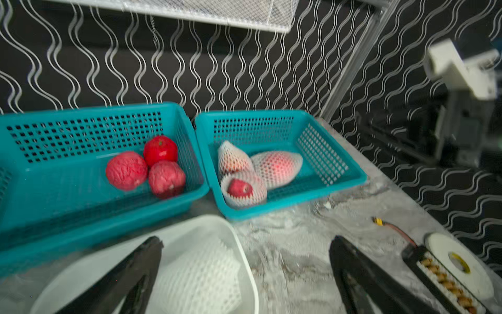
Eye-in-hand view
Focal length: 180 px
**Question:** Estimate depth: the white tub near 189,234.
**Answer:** Approx. 0.289 m.

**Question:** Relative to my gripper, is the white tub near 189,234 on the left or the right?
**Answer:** Left.

